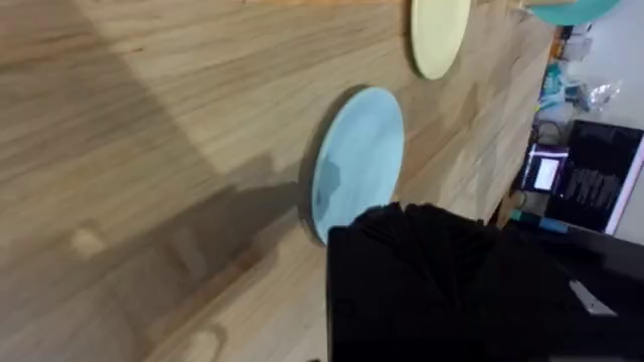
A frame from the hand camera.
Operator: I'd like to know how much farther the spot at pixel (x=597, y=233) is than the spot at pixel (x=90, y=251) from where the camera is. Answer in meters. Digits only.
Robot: 2.000
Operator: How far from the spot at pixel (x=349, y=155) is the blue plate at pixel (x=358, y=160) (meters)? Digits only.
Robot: 0.014
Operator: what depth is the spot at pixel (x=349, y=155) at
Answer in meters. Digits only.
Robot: 0.243
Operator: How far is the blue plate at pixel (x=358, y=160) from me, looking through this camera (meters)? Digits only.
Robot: 0.254
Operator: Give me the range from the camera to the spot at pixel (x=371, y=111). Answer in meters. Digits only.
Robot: 0.247
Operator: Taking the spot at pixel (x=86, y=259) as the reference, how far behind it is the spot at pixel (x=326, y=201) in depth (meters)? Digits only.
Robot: 0.107
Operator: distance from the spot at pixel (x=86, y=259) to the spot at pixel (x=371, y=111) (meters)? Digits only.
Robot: 0.184
